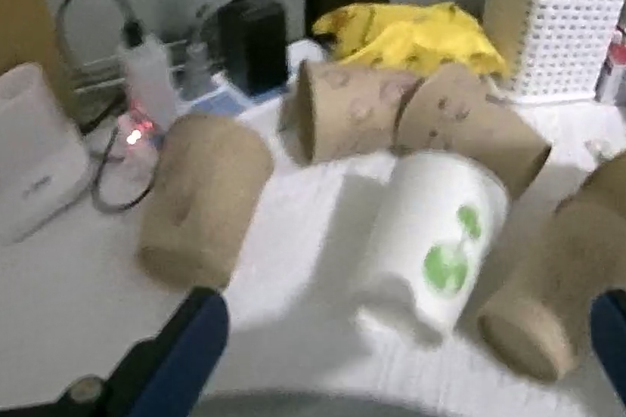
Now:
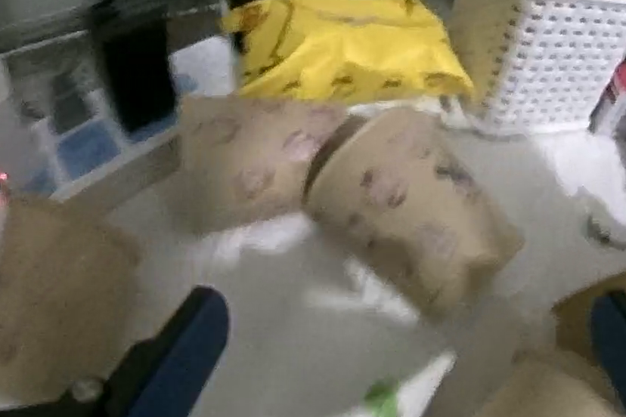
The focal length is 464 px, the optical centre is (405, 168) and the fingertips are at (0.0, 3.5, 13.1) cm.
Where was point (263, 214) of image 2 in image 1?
[367, 137]
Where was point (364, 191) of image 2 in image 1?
[440, 112]
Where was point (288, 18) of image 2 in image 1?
[371, 14]
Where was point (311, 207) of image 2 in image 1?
[400, 132]
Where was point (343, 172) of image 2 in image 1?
[425, 99]
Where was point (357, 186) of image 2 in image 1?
[436, 108]
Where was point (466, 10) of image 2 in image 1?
[492, 14]
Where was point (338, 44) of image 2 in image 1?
[408, 30]
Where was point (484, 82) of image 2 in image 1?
[512, 61]
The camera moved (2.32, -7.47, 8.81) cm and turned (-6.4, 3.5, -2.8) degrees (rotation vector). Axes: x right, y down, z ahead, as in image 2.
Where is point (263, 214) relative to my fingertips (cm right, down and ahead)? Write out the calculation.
In image 1: (367, 137)
Lens distortion: small
With the camera's turn undone = (367, 137) rotated by (6.4, -3.5, 2.8) degrees = (340, 81)
Parallax in y = 81 − 214 = -133 px
Pixels from centre = 81 − 168 = -87 px
Depth = (focal length × move down − pixels from centre × move ahead) / parallax = (464 × (-7.47) − (-87) × 8.81) / (-133) = (-3466.08 − (-766.47)) / (-133) = -2699.61 / (-133) = 20.3 cm
Right of the camera ≈ -6.5 cm
Down from the camera ≈ 2.1 cm
Offset = (right, down, depth) − fingertips = (-6.5, 2.1, 20.3) − (0.0, 3.5, 13.1) = (-6.5, -1.4, 7.2) cm
Between the fingers? no
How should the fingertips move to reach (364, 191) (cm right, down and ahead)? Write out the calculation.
In image 1: (440, 112)
Lens distortion: small
With the camera's turn undone = (440, 112) rotated by (6.4, -3.5, 2.8) degrees = (416, 60)
Parallax in y = 60 − 191 = -131 px
Pixels from centre = 60 − 168 = -108 px
Depth = (focal length × move down − pixels from centre × move ahead) / parallax = (464 × (-7.47) − (-108) × 8.81) / (-131) = (-3466.08 − (-951.48)) / (-131) = -2514.6 / (-131) = 19.2 cm
Right of the camera = (x − centre x) × depth / focal length = (364 − 405) × 19.2 / 464 = -1.7 cm
Down from the camera = (y − centre y) × depth / focal length = (191 − 168) × 19.2 / 464 = 1.0 cm
Offset = (right, down, depth) − fingertips = (-1.7, 1.0, 19.2) − (0.0, 3.5, 13.1) = (-1.7, -2.5, 6.1) cm
Between the fingers? no
